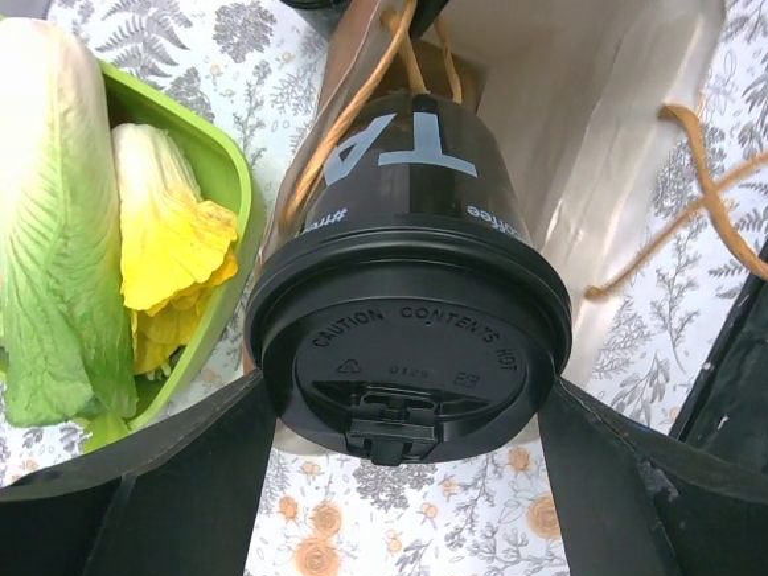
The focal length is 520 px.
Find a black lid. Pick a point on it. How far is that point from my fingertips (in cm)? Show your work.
Where the fingertips would meet: pixel (407, 384), depth ≈ 14.9 cm
Black lid: pixel (410, 336), depth ≈ 11.8 cm
Ahead = object depth - fingertip depth = 11.8 - 14.9 = -3.1 cm
Right of the fingertips ≈ 0.1 cm
Down from the fingertips ≈ -1.5 cm
Total distance = √(ahead² + right² + down²) = √((-3.1)² + 0.1² + (-1.5)²) = 3.4 cm
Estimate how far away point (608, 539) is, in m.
0.10
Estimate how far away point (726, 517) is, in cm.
6.0
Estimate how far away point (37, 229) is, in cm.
35.3
